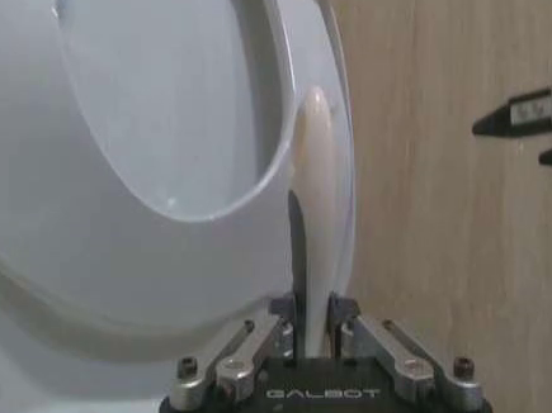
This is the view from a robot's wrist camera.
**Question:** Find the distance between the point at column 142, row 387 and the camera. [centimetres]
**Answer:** 33.9 centimetres

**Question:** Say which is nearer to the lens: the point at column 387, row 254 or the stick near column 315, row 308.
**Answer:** the stick near column 315, row 308

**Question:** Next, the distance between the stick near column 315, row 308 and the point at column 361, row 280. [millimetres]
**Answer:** 609 millimetres

